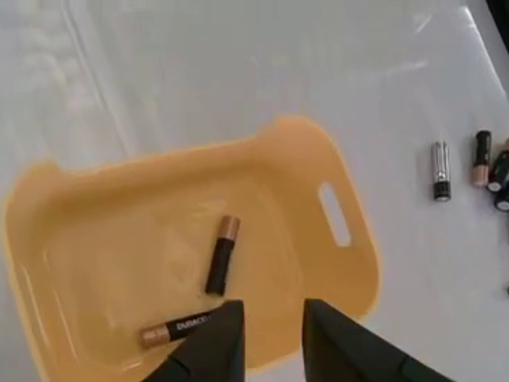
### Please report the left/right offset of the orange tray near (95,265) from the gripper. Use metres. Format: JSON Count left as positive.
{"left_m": 0.078}

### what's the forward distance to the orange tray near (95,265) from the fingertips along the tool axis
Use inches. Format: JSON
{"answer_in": 4.4}

